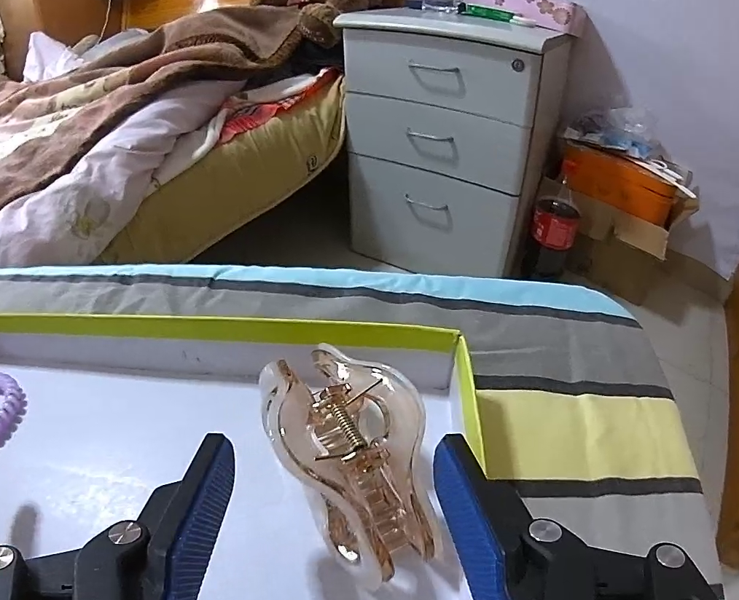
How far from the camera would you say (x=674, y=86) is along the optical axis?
83.1cm

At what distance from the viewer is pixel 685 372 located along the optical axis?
2.710 feet

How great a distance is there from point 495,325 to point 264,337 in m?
0.115

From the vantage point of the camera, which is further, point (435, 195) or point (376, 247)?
point (376, 247)

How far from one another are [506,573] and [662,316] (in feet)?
3.762

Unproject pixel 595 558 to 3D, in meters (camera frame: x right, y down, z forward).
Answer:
(0.046, 0.049, 0.069)

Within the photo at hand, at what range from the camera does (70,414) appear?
0.556 feet

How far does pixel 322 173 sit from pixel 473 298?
94.4cm

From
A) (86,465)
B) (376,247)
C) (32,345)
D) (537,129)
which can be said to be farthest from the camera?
(376,247)

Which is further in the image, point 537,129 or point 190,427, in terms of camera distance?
point 537,129

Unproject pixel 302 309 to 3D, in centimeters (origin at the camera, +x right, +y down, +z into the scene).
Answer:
(-3.4, 0.5, 22.7)

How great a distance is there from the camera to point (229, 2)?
51.30 inches

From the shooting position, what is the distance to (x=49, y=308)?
0.741 ft

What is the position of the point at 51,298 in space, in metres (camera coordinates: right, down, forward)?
(-0.200, -0.005, 0.232)

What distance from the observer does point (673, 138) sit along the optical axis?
907 millimetres

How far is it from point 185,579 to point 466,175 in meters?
0.848

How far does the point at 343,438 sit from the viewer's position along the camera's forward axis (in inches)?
4.93

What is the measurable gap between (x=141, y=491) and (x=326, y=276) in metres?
0.147

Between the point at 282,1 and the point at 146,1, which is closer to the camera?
the point at 282,1

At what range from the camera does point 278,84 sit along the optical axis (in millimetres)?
853

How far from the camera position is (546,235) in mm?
896

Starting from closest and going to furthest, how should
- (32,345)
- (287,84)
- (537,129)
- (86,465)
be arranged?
(86,465)
(32,345)
(537,129)
(287,84)

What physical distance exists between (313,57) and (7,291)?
863 millimetres
